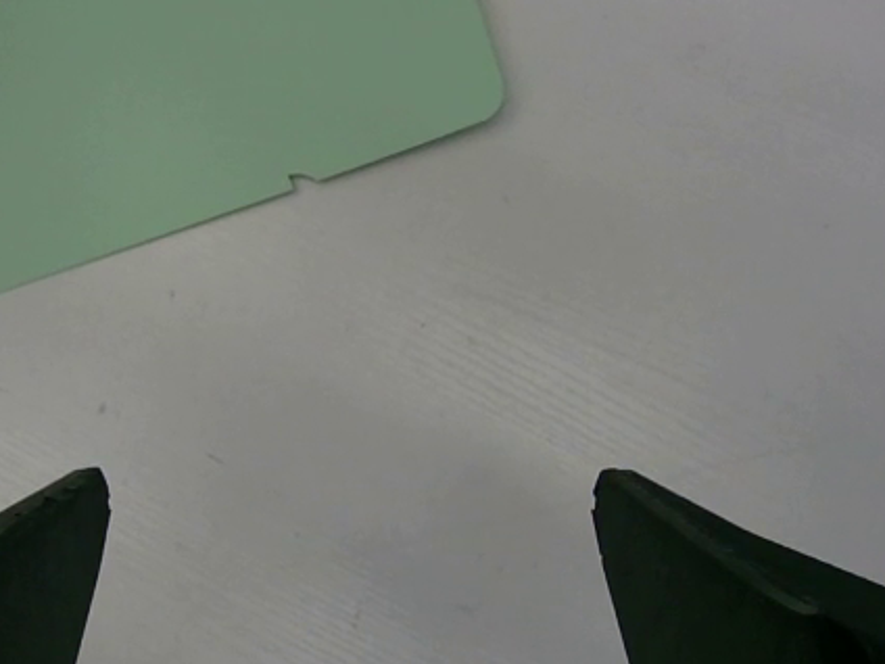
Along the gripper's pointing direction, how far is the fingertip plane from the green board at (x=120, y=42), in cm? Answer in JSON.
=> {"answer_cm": 31.0}
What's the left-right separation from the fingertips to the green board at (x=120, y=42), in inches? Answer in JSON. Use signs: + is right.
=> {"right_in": -4.5}
